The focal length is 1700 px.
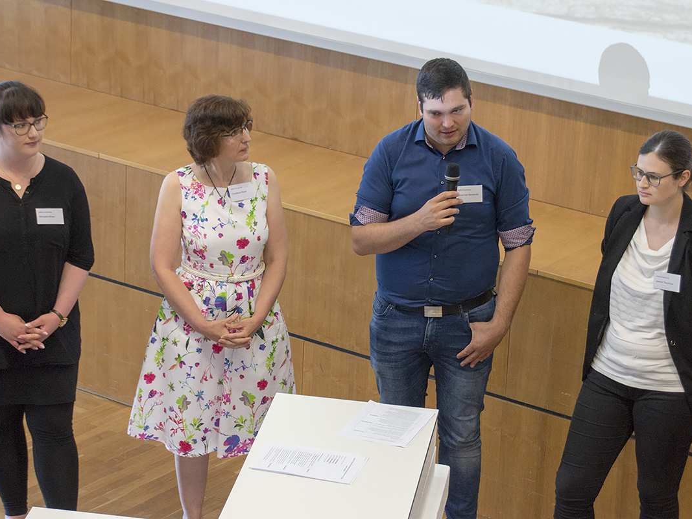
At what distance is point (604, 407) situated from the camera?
525 cm

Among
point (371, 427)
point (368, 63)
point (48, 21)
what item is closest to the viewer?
point (371, 427)

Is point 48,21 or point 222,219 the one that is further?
point 48,21

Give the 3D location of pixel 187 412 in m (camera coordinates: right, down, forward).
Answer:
(-0.54, 0.52, 5.78)

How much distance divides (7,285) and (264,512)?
6.55 ft

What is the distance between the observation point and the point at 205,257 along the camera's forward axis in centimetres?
563

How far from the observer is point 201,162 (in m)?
5.46

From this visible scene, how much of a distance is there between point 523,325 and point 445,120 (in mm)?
1635

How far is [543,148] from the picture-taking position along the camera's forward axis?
732 cm

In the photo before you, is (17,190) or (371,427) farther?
(17,190)

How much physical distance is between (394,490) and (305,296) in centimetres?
365

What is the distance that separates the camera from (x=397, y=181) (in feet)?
17.5

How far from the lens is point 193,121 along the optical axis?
5.35 metres

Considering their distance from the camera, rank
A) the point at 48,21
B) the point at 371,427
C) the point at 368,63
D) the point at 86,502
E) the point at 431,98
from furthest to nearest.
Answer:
the point at 48,21
the point at 368,63
the point at 86,502
the point at 431,98
the point at 371,427

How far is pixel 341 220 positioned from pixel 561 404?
1.22 meters

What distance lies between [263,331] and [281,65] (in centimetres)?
293

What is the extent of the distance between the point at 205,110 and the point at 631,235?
4.53 feet

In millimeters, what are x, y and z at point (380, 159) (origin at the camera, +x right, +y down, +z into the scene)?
(108, -314, 5345)

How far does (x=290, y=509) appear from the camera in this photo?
3617mm

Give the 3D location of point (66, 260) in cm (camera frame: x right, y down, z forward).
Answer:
(-92, 0, 556)

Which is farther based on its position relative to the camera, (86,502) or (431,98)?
(86,502)

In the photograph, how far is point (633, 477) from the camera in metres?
6.37

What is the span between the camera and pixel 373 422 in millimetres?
4239
